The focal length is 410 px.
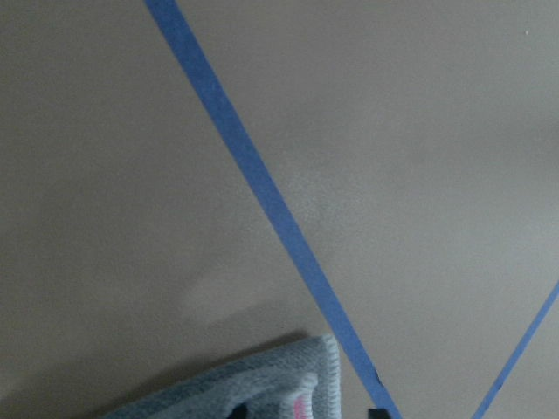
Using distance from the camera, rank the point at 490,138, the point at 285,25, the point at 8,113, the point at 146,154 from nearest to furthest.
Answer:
the point at 8,113 < the point at 146,154 < the point at 285,25 < the point at 490,138

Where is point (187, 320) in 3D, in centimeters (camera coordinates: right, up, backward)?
(-3.4, -4.1, -15.2)

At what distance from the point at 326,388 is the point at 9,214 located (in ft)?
0.47

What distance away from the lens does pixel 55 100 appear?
0.12 meters

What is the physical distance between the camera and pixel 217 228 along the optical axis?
156mm

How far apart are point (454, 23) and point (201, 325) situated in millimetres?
204

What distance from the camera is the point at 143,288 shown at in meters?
0.14

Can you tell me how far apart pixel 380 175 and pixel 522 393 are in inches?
8.74

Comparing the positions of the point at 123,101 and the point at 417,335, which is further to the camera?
the point at 417,335

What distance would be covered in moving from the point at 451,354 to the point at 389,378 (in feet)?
0.17

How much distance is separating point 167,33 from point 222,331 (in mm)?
112

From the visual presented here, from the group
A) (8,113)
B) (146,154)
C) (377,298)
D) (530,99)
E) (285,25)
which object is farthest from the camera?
(530,99)

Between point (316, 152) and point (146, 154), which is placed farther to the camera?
point (316, 152)

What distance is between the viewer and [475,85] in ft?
0.78

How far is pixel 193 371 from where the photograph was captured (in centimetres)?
15.5

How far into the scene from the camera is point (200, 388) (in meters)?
0.15

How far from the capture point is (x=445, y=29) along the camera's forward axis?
218 millimetres

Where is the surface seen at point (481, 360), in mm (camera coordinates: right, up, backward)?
(132, -97, -263)

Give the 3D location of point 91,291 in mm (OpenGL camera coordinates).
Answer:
(-62, -27, -133)

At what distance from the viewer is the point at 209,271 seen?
15.5cm

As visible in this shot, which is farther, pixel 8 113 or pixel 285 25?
pixel 285 25

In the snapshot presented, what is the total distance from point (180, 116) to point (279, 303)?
0.284ft

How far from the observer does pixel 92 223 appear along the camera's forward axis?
13.2 centimetres
